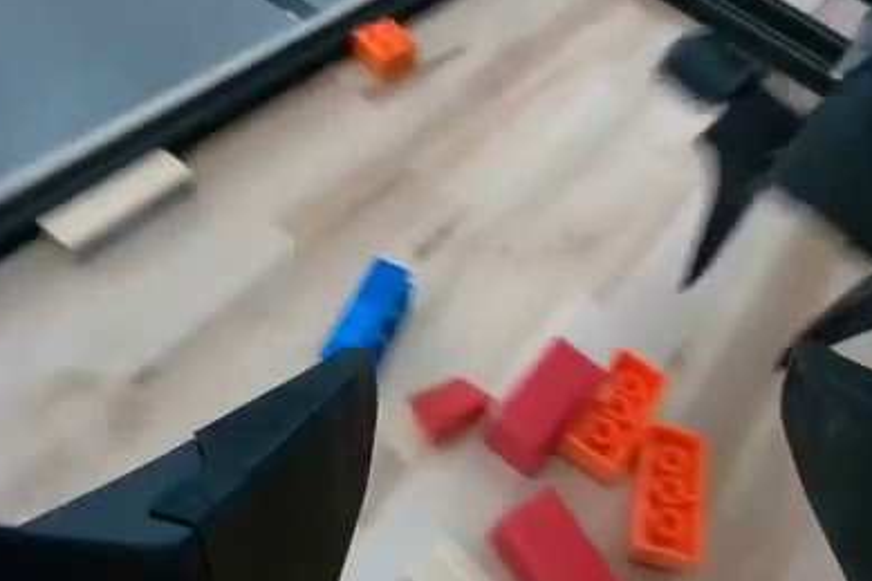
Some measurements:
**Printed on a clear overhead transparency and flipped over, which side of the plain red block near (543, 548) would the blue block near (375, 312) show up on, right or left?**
right

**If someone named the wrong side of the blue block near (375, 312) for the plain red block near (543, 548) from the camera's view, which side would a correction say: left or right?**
right

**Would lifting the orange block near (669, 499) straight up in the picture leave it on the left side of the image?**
no

